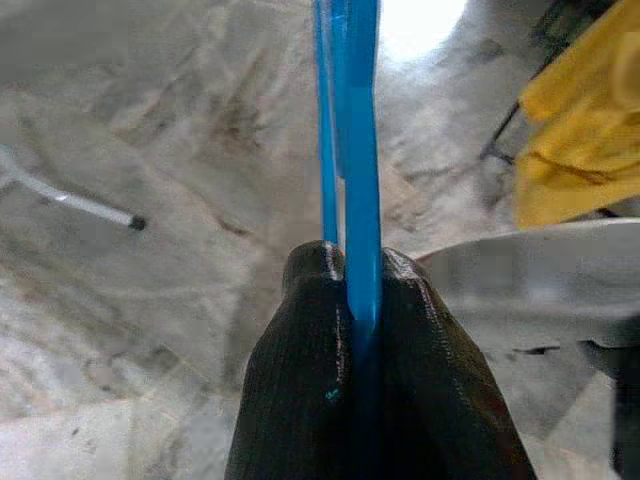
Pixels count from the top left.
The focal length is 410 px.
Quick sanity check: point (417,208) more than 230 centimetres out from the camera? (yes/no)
no
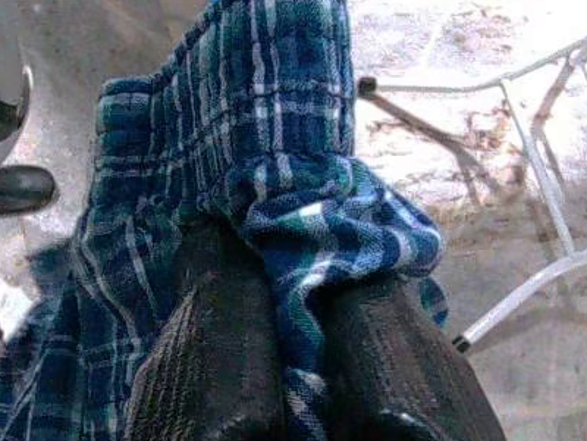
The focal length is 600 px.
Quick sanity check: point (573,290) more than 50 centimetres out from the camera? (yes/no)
yes
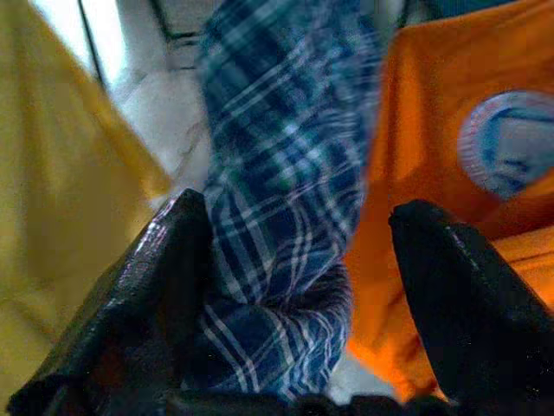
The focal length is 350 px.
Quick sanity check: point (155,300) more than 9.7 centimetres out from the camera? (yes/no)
no
